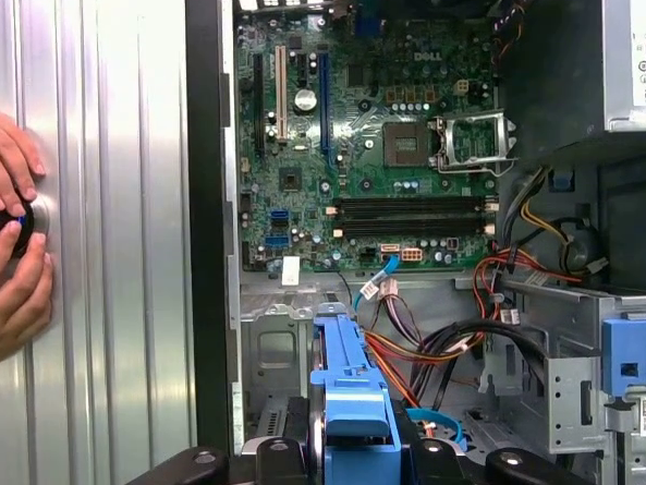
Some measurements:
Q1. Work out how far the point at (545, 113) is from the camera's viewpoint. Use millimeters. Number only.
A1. 340

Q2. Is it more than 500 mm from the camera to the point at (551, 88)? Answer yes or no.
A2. No.

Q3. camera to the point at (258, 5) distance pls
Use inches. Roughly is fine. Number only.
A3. 15

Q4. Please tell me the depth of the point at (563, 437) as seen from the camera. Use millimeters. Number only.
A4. 268

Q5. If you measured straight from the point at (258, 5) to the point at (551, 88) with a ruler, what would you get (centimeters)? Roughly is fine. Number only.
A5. 26

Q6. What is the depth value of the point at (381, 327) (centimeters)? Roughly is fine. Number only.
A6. 42

